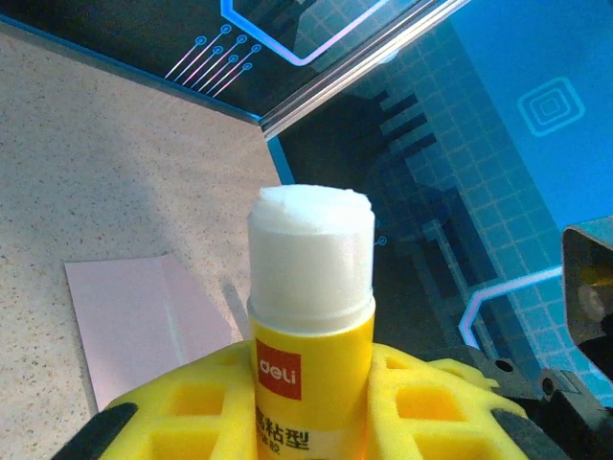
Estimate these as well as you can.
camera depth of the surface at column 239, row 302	21.1 inches.
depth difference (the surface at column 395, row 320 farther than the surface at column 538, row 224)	4.9 inches.
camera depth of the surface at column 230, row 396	2.7 inches.
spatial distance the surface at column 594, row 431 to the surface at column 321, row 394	3.9 inches.
